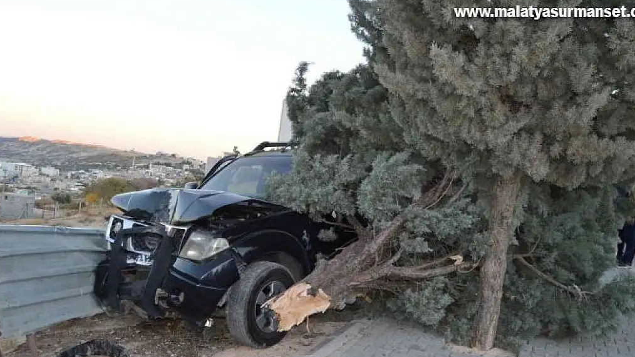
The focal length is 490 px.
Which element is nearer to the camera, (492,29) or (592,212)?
(492,29)

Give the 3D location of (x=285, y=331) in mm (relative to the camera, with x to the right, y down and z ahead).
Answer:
(-302, 1461, 4646)

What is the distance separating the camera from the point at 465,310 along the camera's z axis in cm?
503

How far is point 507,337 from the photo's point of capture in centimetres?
489

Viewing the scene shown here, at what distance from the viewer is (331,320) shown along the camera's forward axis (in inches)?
226

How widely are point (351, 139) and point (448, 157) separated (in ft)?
3.98

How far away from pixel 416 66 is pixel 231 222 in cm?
218

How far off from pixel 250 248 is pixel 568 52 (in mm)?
3122

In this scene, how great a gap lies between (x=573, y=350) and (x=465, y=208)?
1900mm

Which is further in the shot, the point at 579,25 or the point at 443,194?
the point at 443,194

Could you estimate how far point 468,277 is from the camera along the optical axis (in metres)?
5.17

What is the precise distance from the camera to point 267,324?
450 centimetres

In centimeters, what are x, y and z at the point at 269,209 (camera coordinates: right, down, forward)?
(-47, 31, 482)

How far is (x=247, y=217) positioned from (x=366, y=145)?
1.56 metres

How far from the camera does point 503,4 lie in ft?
12.4

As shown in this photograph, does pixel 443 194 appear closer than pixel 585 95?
No

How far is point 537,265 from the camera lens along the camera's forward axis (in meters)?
5.39

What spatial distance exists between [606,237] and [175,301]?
4689 millimetres

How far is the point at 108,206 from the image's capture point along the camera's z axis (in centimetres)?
2321

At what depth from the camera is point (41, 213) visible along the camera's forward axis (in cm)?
2326

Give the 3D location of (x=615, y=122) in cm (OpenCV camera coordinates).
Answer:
(244, -46, 401)
